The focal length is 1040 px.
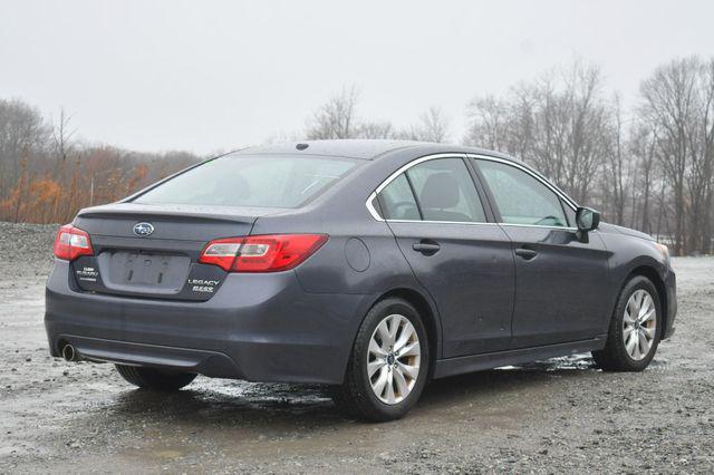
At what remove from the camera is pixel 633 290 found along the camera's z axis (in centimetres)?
782

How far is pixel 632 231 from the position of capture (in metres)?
8.05

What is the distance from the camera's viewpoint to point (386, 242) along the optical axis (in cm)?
569

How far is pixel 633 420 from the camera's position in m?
5.92

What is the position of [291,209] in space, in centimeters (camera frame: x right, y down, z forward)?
(-35, -15, 550)

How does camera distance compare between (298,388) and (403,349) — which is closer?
(403,349)

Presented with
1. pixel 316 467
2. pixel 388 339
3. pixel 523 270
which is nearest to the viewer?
pixel 316 467

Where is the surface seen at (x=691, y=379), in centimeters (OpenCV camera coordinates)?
(242, 103, 751)

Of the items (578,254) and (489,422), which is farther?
(578,254)

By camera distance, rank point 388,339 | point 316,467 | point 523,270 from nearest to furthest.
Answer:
point 316,467 → point 388,339 → point 523,270

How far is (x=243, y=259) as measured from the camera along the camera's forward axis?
518 cm

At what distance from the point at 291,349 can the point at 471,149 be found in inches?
89.4

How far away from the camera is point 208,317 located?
5160mm

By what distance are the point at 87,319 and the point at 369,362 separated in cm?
153

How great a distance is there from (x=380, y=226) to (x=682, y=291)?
1226 cm

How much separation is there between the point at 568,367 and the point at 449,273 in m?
2.53

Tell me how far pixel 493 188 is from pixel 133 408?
2693 millimetres

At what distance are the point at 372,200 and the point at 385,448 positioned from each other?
143cm

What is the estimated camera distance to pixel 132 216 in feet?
18.2

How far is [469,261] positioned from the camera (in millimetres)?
6262

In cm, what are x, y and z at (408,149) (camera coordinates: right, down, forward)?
(32, -54, 636)

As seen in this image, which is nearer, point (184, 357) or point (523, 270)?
point (184, 357)

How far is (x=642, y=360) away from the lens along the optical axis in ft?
26.0
